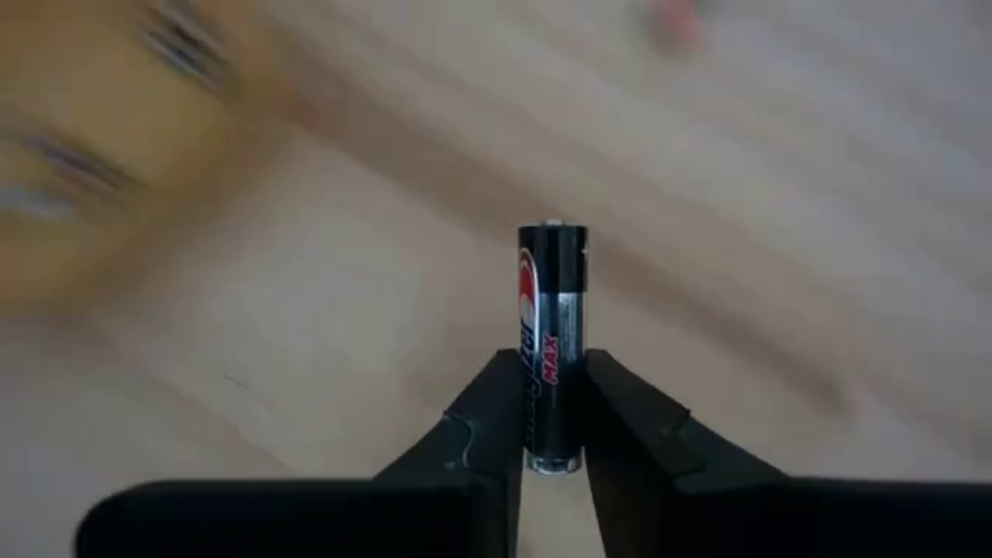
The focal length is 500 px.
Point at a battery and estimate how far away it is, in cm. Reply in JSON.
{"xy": [552, 247], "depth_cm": 9.4}
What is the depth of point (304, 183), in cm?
19.8
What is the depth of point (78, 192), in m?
0.20
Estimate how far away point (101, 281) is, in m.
0.19
